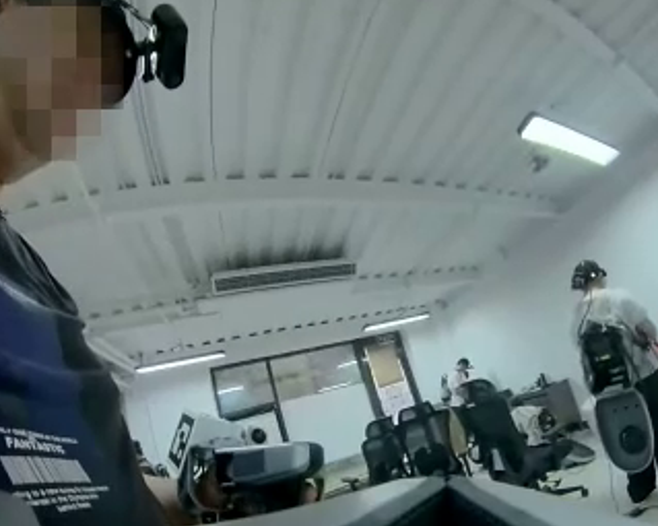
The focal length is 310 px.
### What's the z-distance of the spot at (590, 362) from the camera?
Approx. 1.145 meters.

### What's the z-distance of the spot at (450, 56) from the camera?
Approx. 1.752 meters.

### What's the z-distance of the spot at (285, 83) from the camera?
Approx. 1.836 meters.

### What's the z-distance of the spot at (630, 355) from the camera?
Approx. 0.988 meters.

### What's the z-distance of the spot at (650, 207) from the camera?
Approx. 2.149 meters.

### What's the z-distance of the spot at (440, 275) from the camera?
Approx. 4.677 meters.

